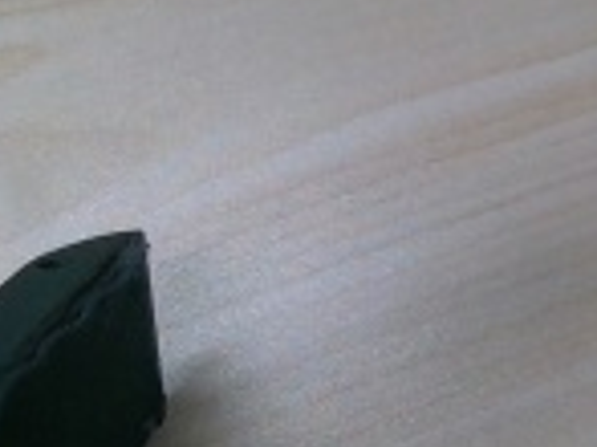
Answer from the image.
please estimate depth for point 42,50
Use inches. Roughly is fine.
5 in
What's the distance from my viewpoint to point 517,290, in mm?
106 mm
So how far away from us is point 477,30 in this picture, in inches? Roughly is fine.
5 in
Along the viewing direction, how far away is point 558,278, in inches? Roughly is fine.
4 in
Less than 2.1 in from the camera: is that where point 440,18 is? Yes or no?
no
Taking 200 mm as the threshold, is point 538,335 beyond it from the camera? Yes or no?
no
